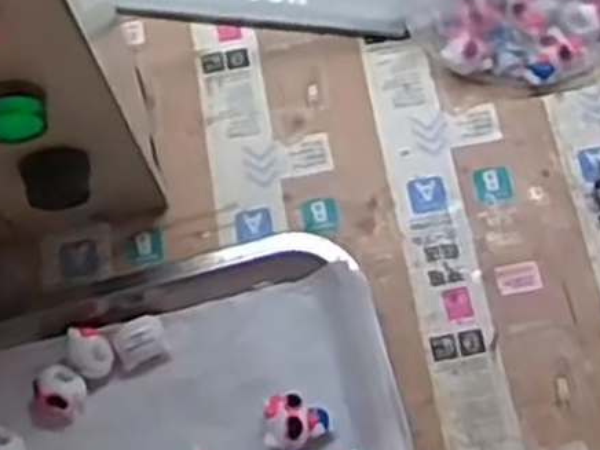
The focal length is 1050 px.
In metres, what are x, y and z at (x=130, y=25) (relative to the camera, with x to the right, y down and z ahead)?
(-0.099, -0.117, 0.613)

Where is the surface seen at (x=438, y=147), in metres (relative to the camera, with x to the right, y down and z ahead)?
(0.076, -0.042, 0.575)

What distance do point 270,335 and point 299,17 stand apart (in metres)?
0.19

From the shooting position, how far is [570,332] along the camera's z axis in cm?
53.4

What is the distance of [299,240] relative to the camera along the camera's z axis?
1.759 ft

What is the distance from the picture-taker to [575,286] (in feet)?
1.78

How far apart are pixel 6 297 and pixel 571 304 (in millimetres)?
299

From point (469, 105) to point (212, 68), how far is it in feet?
0.49

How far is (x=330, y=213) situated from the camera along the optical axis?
1.852ft

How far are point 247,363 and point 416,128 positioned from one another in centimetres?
16.0

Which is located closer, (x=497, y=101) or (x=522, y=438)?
(x=522, y=438)

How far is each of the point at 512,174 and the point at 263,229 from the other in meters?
0.14

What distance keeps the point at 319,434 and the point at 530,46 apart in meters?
0.24

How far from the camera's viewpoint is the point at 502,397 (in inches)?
20.63

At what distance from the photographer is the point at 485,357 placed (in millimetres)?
531

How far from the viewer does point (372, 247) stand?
21.87 inches

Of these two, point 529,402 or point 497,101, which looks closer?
point 529,402

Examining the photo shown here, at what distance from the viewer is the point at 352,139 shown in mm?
580

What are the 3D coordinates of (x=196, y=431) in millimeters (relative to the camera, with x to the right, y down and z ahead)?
(-50, 100, 525)

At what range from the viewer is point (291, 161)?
1.898 ft
